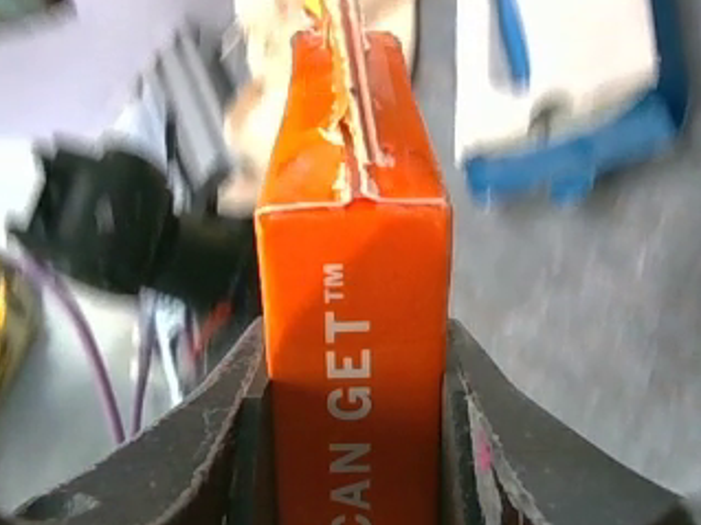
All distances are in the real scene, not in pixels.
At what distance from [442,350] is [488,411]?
0.01 m

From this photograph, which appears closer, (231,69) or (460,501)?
(460,501)

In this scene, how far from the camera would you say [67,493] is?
78 mm

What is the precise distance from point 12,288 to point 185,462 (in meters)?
0.80

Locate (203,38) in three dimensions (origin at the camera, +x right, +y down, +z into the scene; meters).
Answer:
(-0.138, -0.210, 0.800)

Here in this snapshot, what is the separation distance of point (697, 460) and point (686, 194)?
117mm

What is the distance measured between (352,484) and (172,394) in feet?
1.67

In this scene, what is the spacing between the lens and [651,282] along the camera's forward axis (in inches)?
14.92

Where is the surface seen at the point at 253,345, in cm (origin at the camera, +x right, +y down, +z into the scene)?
(-1.4, 1.2, 12.8)

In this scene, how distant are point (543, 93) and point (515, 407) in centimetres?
33.9

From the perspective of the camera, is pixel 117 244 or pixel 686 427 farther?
pixel 117 244

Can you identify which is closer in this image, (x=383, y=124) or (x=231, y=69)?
(x=383, y=124)

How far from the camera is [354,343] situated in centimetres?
11.2

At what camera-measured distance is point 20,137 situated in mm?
812

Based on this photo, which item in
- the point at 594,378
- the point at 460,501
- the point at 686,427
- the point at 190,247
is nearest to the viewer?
the point at 460,501

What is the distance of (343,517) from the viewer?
0.12 metres

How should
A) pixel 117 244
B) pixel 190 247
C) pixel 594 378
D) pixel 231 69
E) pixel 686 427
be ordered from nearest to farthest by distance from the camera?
1. pixel 686 427
2. pixel 594 378
3. pixel 117 244
4. pixel 190 247
5. pixel 231 69

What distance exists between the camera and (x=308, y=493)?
12.1cm

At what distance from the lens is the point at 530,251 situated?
43.1 centimetres

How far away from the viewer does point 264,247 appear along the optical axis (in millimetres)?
105

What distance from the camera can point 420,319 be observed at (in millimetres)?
111

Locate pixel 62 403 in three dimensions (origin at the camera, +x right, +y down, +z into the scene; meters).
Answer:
(-0.233, 0.114, 0.709)

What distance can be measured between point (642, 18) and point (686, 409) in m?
0.18
